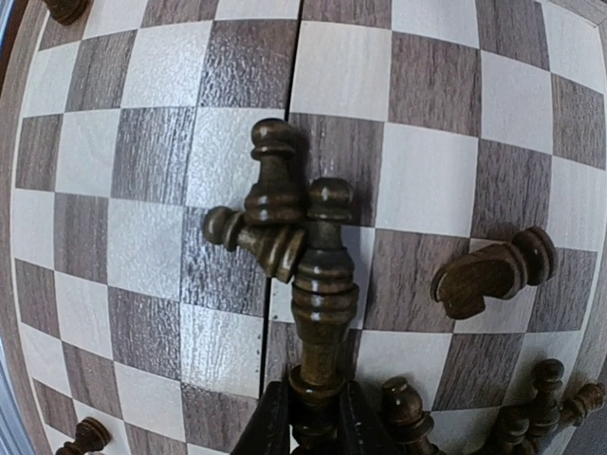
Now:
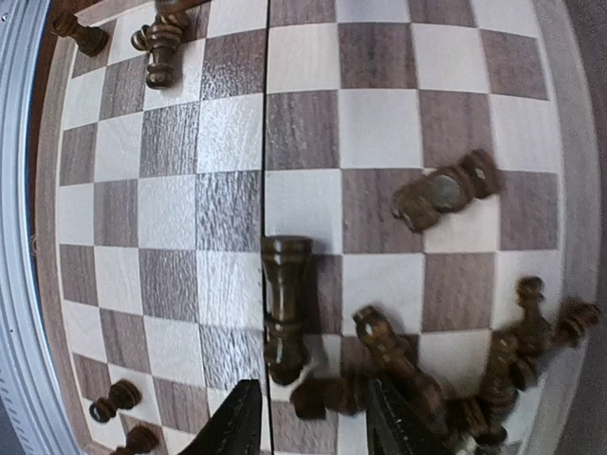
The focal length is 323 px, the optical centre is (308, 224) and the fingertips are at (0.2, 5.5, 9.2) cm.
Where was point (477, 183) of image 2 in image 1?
[532, 269]
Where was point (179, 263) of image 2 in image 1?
[158, 314]
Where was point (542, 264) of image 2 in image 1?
[563, 345]
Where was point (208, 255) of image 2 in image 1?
[195, 310]
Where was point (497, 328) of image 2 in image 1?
[505, 404]
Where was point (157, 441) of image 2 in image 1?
out of view
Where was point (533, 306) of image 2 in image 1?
[550, 392]
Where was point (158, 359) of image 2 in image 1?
[131, 407]
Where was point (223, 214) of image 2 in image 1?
[217, 265]
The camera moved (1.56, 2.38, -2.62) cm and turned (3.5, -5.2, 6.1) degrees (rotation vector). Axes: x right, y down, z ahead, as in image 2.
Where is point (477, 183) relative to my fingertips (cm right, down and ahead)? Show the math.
In image 1: (532, 269)
Lens distortion: too large to triangulate
Estimated depth: about 9.5 cm
Right of the camera: about 5.5 cm
Down from the camera: about -1.4 cm
From the fingertips = (right, down, depth) - fingertips = (5.5, -1.4, 9.5) - (0.2, 5.5, 9.2) = (5.3, -6.9, 0.3) cm
Would closing now pinch that exact spot? no
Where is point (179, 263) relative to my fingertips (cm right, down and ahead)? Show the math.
In image 1: (158, 314)
Lens distortion: significant, but it mostly cancels in the depth
Without the rotation = (158, 314) rotated by (-3.5, 5.2, -6.1) degrees = (201, 346)
Parallax in y = 346 - 263 = 83 px
Pixels from centre = 346 - 224 = 122 px
Depth = (focal length * move down - pixels from centre * move ahead) / parallax = (323 * 2.38 - 122 * (-2.62)) / 83 = (768.74 - (-319.64)) / 83 = 1088.38 / 83 = 13.1 cm
Right of the camera: about -5.5 cm
Down from the camera: about 1.7 cm
From the fingertips = (right, down, depth) - fingertips = (-5.5, 1.7, 13.1) - (0.2, 5.5, 9.2) = (-5.7, -3.8, 3.9) cm
Would closing now pinch that exact spot? no
